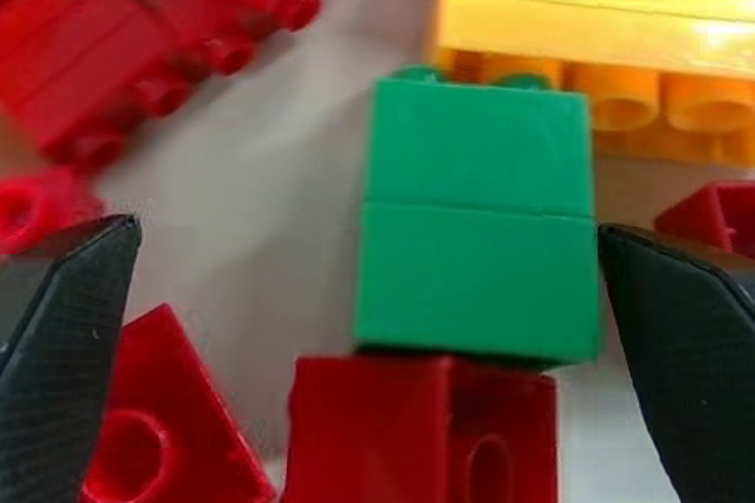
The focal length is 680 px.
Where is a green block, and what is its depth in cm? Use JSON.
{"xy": [462, 280], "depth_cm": 8.9}
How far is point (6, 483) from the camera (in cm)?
6.1
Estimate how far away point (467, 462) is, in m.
0.087
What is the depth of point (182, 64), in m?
0.118
